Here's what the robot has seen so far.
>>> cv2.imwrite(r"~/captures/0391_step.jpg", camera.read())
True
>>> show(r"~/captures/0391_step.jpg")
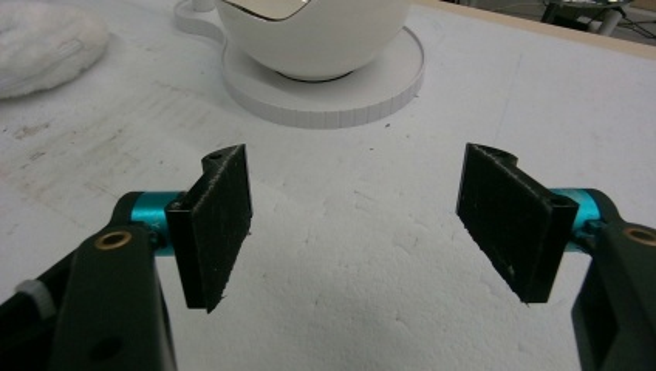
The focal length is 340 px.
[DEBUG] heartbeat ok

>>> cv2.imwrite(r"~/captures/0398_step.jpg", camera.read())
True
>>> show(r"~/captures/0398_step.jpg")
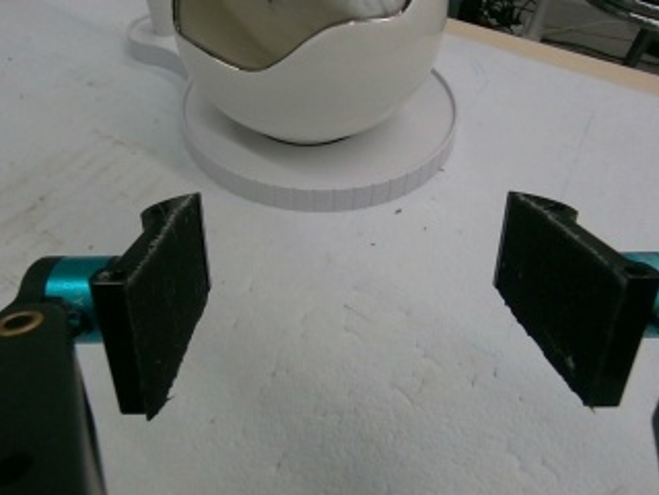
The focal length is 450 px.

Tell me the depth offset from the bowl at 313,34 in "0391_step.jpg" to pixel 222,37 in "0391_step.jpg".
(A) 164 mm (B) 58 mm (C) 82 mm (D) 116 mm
D
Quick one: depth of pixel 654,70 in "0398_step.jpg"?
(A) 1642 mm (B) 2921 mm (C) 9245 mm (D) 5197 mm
A
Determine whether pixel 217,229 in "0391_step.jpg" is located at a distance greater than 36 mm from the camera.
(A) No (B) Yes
B
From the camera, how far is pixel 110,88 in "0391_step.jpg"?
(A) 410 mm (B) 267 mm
B
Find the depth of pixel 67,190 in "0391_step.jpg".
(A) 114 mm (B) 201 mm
B
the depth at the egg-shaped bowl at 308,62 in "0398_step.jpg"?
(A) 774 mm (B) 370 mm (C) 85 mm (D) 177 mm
D
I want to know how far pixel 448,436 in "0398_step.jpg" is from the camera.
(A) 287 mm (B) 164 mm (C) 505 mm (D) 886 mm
B
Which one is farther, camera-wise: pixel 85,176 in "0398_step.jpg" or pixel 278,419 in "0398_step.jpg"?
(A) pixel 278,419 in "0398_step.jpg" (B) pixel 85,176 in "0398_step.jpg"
B
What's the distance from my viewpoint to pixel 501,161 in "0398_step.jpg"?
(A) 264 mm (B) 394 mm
A
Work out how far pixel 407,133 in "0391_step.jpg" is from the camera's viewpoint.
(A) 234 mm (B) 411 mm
A
